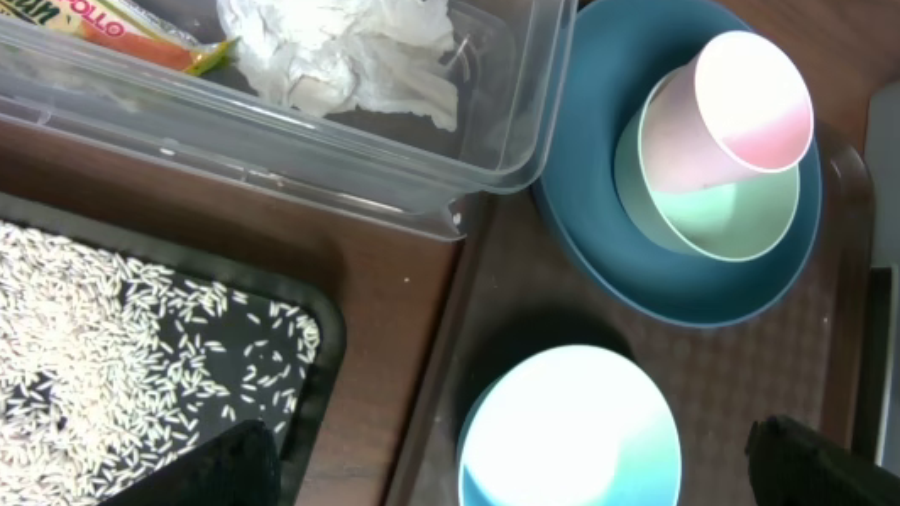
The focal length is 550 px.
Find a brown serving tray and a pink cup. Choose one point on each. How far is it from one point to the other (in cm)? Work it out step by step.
Brown serving tray: pixel (755, 369), depth ≈ 37.2 cm
Pink cup: pixel (729, 119), depth ≈ 30.7 cm
Offset across the image ≈ 16.0 cm
Depth offset = 37.2 - 30.7 = 6.5 cm
Total distance = √(offset across the image² + depth offset²) = √(16.0² + 6.5²) = 17.3 cm
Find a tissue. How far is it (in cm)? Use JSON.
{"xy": [334, 51], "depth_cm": 26.5}
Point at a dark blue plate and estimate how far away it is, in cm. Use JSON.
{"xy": [643, 31], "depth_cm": 34.2}
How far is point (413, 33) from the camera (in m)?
0.283
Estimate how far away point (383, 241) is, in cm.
29.4
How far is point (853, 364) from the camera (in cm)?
39.3
